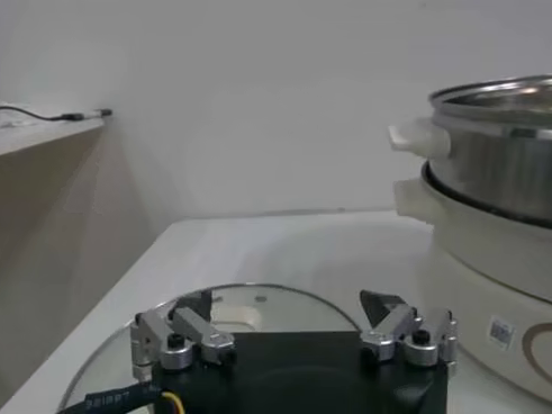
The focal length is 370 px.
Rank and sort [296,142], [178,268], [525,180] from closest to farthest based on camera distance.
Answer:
[525,180] → [178,268] → [296,142]

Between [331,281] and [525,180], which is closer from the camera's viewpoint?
[525,180]

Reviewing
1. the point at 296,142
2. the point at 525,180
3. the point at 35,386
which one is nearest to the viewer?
the point at 525,180

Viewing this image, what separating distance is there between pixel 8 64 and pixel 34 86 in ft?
0.186

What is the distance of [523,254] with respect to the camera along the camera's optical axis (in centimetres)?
25.4

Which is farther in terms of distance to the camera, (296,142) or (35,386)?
(296,142)

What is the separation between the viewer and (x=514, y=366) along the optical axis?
280 millimetres

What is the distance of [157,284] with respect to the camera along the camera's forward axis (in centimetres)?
50.3

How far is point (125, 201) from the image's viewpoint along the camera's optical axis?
0.729m

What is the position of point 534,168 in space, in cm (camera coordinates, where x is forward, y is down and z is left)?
(23.1, -2.4, -16.0)

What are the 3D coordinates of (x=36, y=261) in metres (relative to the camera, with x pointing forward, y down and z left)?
(0.805, 0.122, 0.535)

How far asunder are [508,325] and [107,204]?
2.282 feet

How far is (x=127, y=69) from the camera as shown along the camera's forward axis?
637 millimetres

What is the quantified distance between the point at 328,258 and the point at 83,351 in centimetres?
32.6

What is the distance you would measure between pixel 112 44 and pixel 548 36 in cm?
68.4

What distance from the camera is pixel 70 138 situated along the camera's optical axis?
69.3cm

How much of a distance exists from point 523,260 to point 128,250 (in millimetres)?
704

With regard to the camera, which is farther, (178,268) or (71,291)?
(71,291)

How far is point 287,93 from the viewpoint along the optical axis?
2.039 feet

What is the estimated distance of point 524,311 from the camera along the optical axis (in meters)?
0.264

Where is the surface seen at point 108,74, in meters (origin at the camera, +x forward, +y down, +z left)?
(0.645, -0.233, 0.297)

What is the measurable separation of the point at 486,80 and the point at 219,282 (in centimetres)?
50.8

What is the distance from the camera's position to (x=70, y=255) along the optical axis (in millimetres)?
788
